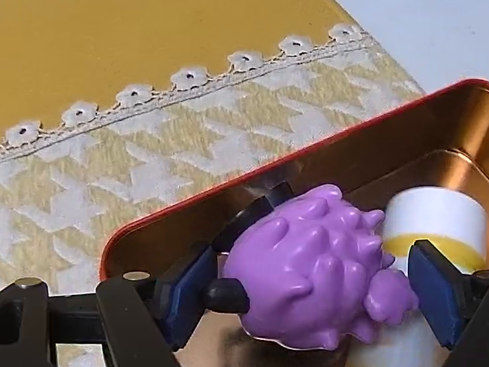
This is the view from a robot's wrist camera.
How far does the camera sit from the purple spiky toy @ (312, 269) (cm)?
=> 12.3 cm.
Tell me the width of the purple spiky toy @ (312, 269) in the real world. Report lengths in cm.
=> 3.9 cm.
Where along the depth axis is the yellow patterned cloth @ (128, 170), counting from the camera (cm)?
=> 24.7 cm.
